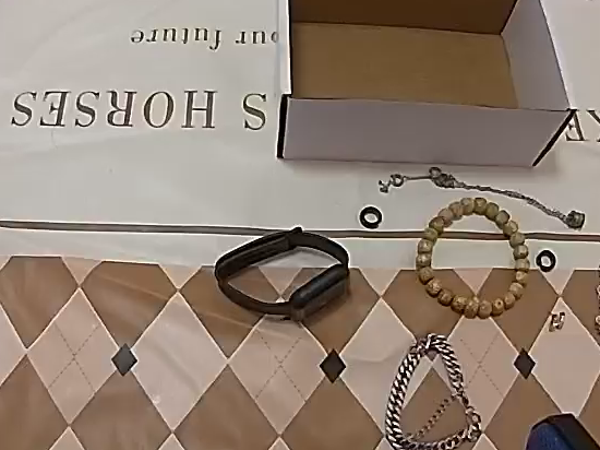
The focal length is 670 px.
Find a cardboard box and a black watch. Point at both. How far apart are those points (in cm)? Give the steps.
Cardboard box: at (402, 60), depth ≈ 46.1 cm
Black watch: at (328, 287), depth ≈ 38.1 cm
Difference in the image plane ≈ 16.6 cm
Depth difference = 46.1 - 38.1 = 8.0 cm
Total distance = √(difference in the image plane² + depth difference²) = √(16.6² + 8.0²) = 18.4 cm
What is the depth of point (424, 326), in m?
0.387
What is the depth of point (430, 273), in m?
0.395
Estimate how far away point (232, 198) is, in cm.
41.9
